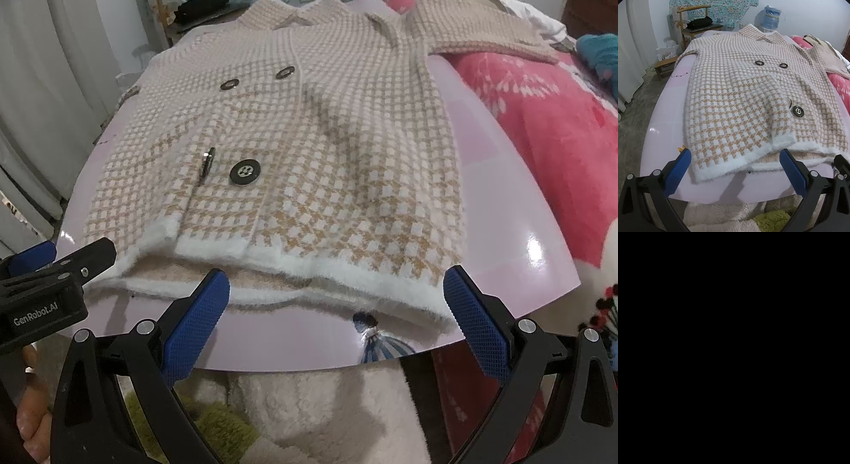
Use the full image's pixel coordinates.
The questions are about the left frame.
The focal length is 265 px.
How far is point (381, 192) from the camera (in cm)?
17.5
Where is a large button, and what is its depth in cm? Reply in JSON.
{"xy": [245, 173], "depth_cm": 18.8}
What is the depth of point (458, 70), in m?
0.348
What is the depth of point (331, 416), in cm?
11.5
